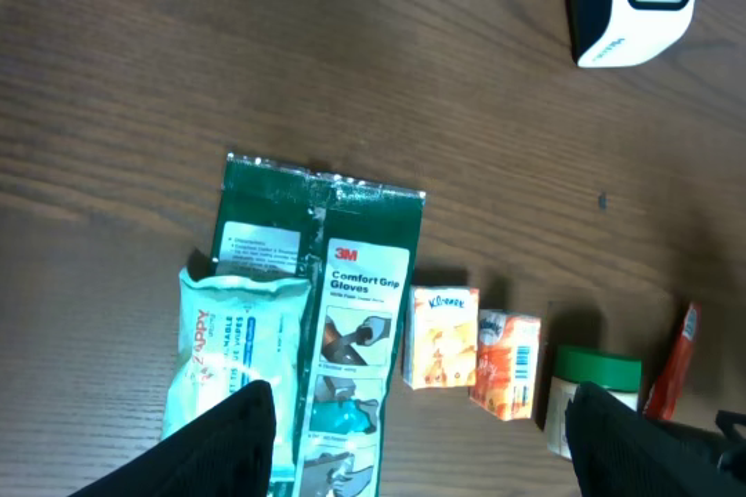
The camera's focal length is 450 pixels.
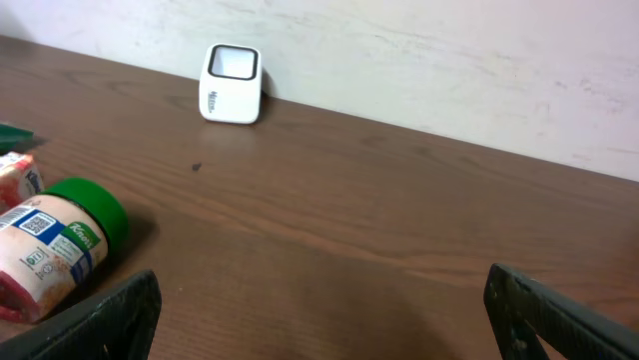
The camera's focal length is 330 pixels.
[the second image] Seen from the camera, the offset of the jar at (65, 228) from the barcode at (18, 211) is 2.7 cm right, 1.2 cm down and 0.5 cm forward.
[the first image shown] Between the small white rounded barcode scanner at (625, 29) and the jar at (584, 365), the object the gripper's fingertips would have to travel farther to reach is the small white rounded barcode scanner.
